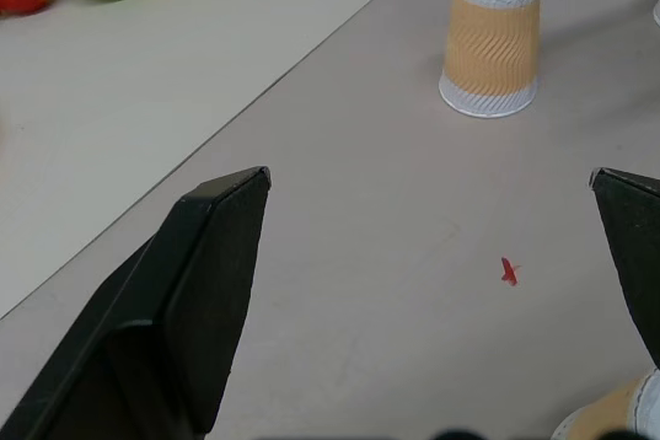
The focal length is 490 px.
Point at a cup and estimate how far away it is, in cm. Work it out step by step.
Position in the image: (488, 81)
Endpoints: (447, 37), (538, 41)
Apparent span = √((538 − 447)² + (41 − 37)²) = 91 px
Real span ≈ 5.7 cm
Depth = focal length × real span / apparent span = 490 × 5.7 / 91 = 30.7 cm
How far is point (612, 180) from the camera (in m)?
0.097
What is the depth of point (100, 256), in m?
0.277
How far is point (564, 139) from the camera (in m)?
0.310
